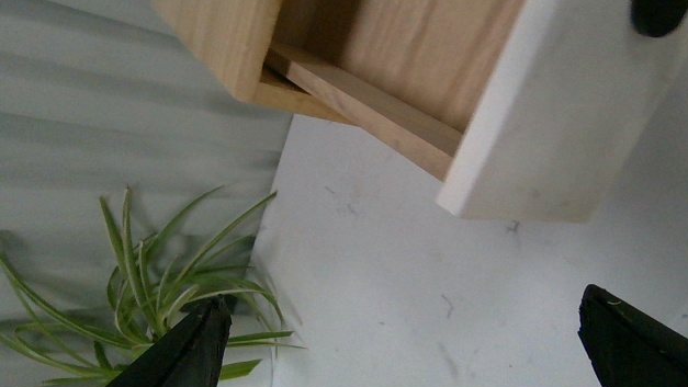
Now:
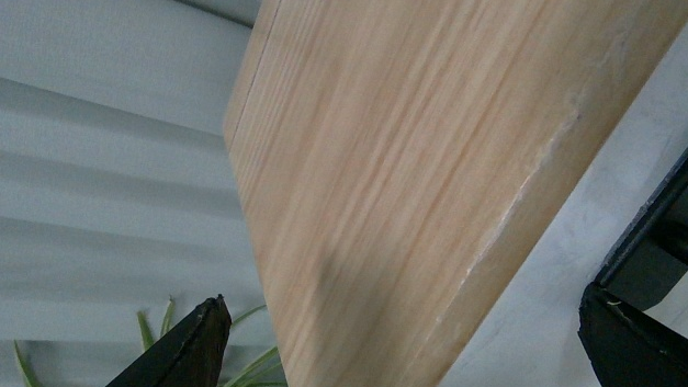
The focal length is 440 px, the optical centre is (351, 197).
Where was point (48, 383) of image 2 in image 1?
[28, 275]
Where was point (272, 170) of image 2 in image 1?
out of view
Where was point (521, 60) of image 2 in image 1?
out of view
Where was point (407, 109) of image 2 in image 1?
out of view
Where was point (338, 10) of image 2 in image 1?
out of view
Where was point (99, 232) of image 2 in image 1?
[55, 123]
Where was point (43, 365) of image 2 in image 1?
[20, 259]
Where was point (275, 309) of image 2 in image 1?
[204, 48]
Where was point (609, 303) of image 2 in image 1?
on the gripper
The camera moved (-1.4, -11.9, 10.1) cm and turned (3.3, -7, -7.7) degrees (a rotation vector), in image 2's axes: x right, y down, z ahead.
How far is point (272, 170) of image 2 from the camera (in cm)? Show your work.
Same point in image 1: out of view, so can't triangulate
Estimated depth ≈ 19.6 cm
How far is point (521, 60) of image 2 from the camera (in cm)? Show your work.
Same point in image 1: out of view, so can't triangulate
Estimated depth ≈ 8.0 cm
